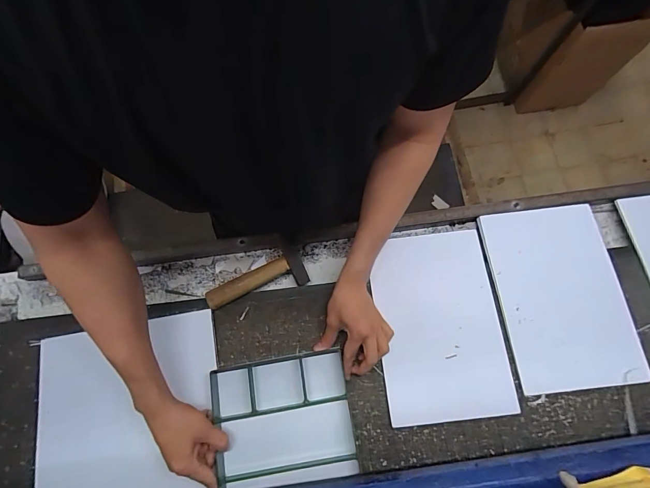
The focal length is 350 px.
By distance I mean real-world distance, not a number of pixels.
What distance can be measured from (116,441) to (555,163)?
6.419 ft

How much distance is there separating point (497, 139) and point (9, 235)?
2279mm

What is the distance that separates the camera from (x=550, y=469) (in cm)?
39.8

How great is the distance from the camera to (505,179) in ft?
5.472

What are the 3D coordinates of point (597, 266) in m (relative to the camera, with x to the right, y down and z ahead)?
(0.465, 0.038, 0.590)

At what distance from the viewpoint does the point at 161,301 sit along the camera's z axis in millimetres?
620

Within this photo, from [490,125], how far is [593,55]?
459 millimetres

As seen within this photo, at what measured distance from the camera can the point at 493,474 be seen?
0.409 m

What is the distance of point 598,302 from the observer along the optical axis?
1.888 ft

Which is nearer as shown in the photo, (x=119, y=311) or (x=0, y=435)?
(x=119, y=311)

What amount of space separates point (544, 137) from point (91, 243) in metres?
2.009

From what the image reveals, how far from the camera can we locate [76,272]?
1.253 feet

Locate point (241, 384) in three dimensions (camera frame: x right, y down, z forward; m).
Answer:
(-0.133, 0.223, 0.550)

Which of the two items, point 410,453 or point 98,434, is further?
point 98,434

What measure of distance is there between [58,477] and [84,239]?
0.428 metres

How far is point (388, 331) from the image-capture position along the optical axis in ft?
1.814

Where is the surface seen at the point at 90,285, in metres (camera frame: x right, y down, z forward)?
(-0.267, 0.047, 0.394)

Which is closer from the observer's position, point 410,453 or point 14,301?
point 410,453

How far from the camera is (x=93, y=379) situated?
61.5cm

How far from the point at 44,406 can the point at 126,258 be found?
1.112ft

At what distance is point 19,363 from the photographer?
1.885ft

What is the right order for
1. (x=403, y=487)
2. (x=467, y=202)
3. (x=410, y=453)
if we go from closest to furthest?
(x=403, y=487), (x=410, y=453), (x=467, y=202)

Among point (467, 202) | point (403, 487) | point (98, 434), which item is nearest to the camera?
point (403, 487)
